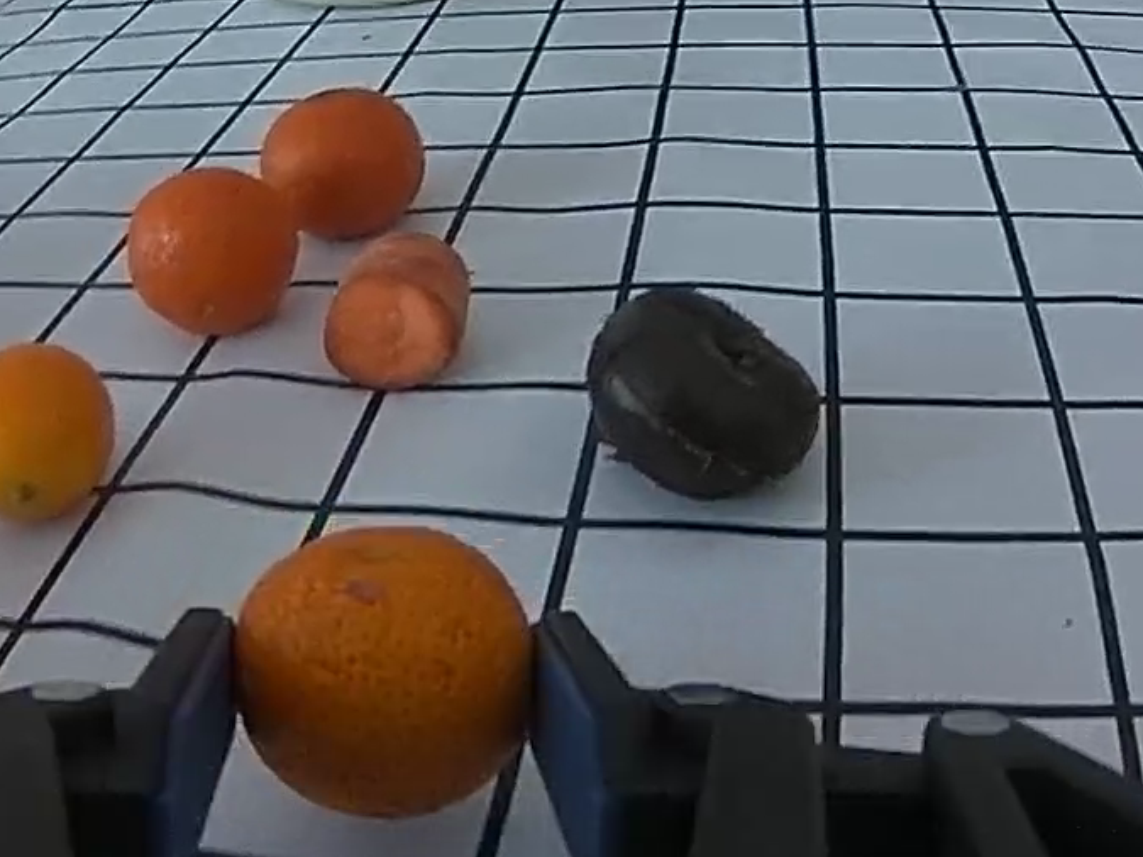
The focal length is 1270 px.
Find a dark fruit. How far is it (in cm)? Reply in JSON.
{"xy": [700, 402], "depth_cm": 21.2}
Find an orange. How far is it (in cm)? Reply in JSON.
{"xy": [380, 654], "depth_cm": 12.2}
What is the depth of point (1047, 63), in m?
0.37
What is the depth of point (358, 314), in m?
0.26
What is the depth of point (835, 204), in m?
0.31
